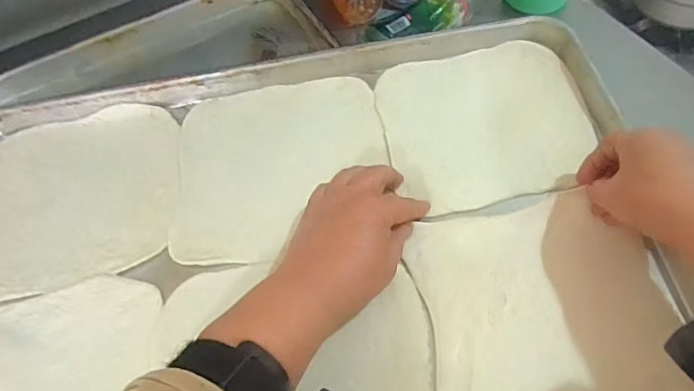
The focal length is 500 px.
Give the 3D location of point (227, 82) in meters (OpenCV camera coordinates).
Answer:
(-0.117, -0.113, 0.511)

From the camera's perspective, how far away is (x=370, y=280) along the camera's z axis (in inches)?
13.50

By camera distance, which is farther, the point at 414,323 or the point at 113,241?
the point at 113,241

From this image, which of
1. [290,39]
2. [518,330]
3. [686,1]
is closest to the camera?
[518,330]

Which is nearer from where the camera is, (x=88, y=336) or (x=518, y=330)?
(x=518, y=330)

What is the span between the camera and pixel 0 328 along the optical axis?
0.41 meters

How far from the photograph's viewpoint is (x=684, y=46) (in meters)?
1.21

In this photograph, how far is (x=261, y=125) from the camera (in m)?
0.49

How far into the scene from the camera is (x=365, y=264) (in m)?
0.34

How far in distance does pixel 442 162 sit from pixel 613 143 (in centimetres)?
14.2

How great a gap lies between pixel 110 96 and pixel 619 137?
0.46 meters

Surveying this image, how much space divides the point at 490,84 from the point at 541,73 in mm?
51

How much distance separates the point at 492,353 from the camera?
0.35 m

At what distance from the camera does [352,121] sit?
1.548ft

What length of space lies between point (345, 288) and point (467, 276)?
0.354 ft

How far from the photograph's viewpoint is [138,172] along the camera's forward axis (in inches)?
19.15

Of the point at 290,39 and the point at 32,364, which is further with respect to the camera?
the point at 290,39

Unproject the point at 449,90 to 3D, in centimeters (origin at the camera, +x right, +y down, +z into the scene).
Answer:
(10.2, -10.4, 48.1)

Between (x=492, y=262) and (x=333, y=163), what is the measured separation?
163 millimetres

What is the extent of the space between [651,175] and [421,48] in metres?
0.26

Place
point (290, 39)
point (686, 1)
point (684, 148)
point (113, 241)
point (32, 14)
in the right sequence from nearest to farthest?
point (684, 148)
point (113, 241)
point (290, 39)
point (32, 14)
point (686, 1)

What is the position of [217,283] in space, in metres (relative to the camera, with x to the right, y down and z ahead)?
(-0.100, 0.069, 0.407)

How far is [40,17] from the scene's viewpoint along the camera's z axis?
0.90m
